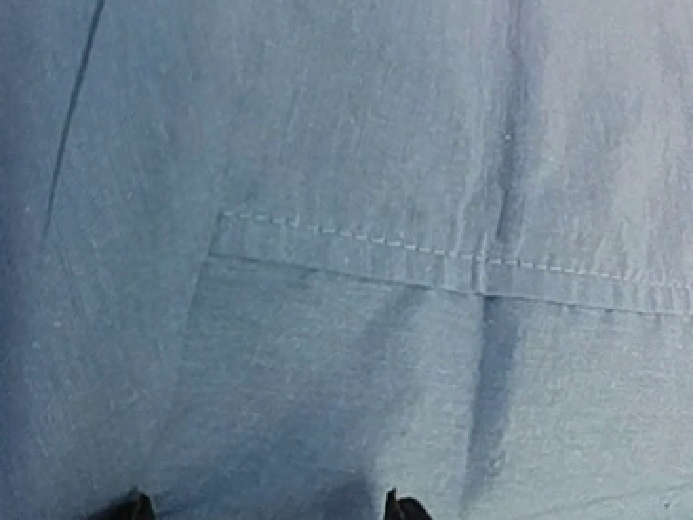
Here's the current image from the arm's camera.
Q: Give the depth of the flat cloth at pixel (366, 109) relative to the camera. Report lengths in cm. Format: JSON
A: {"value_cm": 11.4}
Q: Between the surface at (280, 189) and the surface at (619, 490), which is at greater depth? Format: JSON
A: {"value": "surface at (619, 490)"}
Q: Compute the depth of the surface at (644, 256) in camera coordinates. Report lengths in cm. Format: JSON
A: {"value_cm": 15.1}
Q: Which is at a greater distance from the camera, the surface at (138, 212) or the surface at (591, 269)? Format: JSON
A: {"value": "surface at (591, 269)"}
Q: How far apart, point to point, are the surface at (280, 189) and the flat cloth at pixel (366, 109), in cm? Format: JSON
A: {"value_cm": 2.2}
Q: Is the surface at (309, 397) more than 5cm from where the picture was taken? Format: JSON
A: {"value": true}
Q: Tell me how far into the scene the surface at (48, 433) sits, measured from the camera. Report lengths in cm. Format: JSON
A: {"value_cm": 8.7}
